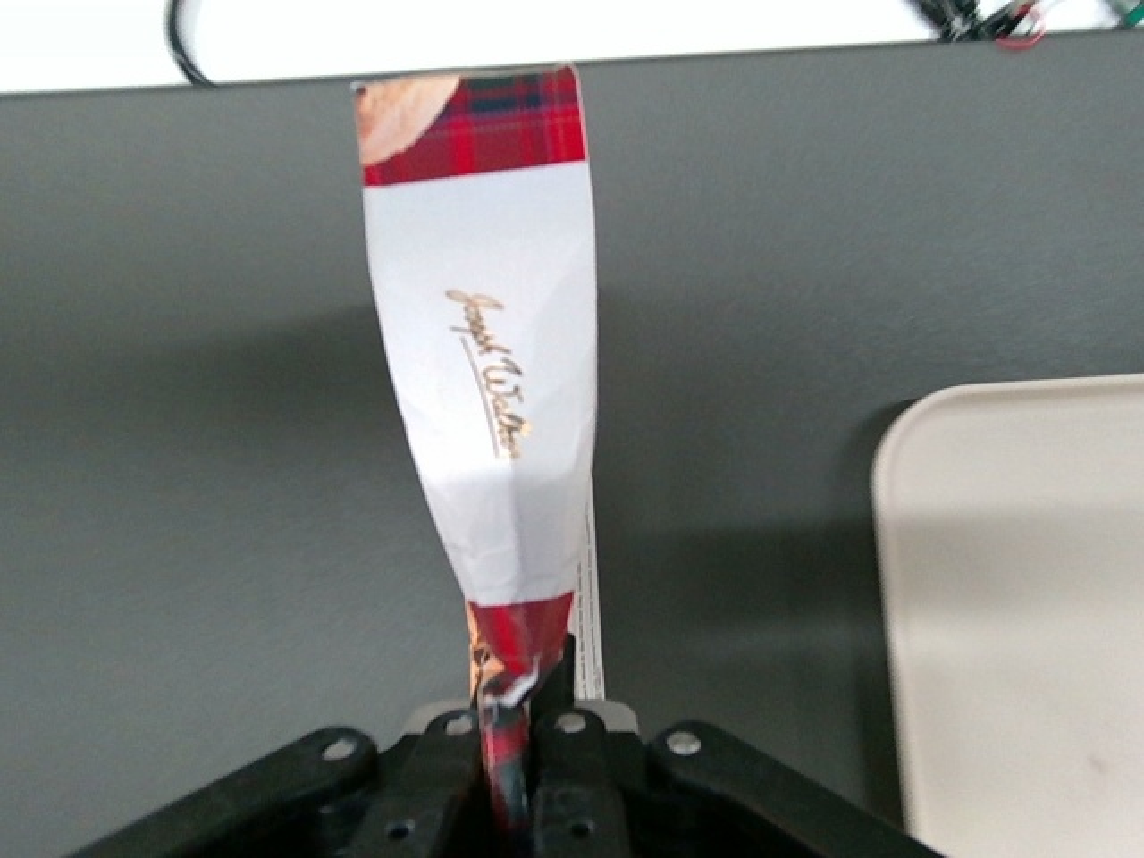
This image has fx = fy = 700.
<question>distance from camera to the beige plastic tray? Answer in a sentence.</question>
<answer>From the viewpoint of this photo, the beige plastic tray is 9.5 in away.</answer>
